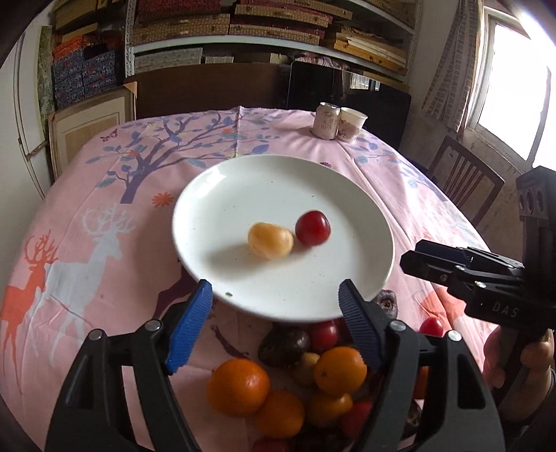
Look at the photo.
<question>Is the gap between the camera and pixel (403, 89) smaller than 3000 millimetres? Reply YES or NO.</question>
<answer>YES</answer>
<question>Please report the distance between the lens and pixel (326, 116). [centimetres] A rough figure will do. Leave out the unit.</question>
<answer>47</answer>
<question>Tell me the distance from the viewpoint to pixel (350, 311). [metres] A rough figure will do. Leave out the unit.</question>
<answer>0.10</answer>
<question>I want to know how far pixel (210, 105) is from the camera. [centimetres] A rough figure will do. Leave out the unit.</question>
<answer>101</answer>
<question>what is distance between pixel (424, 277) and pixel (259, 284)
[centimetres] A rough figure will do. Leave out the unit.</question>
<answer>15</answer>
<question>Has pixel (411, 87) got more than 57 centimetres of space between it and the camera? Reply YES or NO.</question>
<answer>YES</answer>
